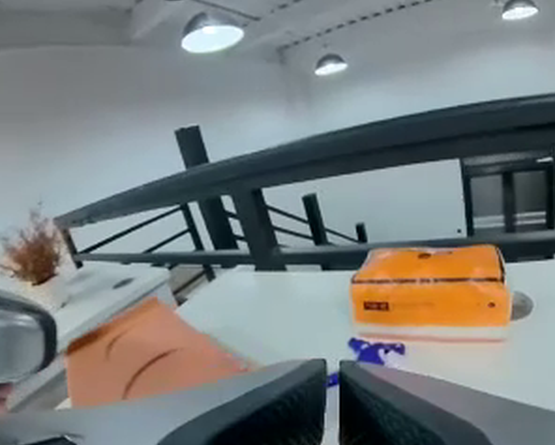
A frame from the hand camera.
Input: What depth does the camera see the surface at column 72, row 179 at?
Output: 2.88 m
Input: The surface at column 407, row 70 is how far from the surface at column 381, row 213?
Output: 2.93 m
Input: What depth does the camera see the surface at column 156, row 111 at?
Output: 3.63 m
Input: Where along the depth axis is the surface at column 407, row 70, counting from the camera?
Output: 4.64 m
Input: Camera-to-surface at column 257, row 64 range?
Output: 5.01 m
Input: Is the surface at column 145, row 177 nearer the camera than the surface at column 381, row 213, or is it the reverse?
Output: the surface at column 145, row 177
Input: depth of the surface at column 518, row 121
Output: 0.31 m
